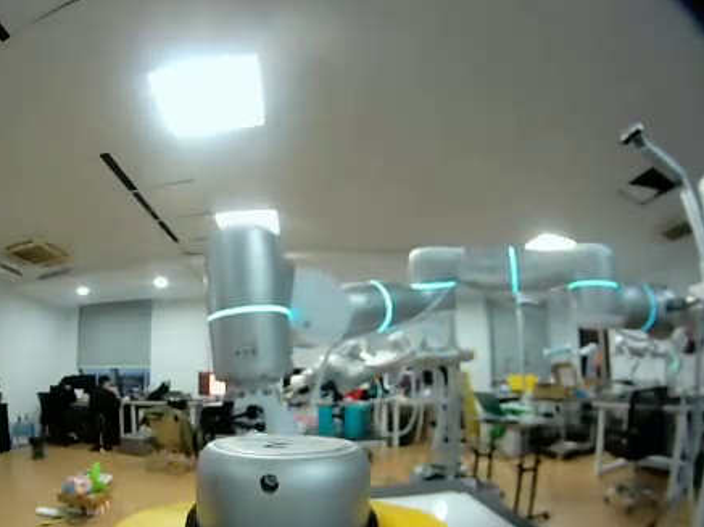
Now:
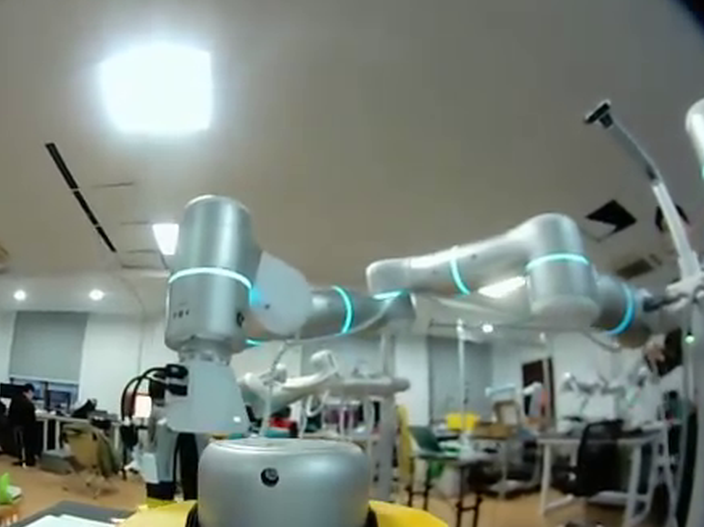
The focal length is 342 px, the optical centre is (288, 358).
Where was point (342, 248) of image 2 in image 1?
[399, 221]
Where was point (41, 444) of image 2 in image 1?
[117, 429]
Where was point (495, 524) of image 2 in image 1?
[553, 485]
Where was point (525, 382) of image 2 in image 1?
[582, 343]
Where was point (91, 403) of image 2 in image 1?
[164, 385]
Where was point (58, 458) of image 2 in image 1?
[138, 441]
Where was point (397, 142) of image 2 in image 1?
[444, 123]
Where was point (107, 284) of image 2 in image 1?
[171, 271]
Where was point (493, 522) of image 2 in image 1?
[551, 483]
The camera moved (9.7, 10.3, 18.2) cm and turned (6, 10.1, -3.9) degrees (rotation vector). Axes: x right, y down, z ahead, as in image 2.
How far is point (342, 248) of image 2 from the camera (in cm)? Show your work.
In image 1: (399, 221)
Lens distortion: too large to triangulate
Depth by eye: about 330.5 cm
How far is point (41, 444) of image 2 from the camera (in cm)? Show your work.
In image 1: (117, 429)
Lens distortion: too large to triangulate
Depth by eye: about 391.4 cm
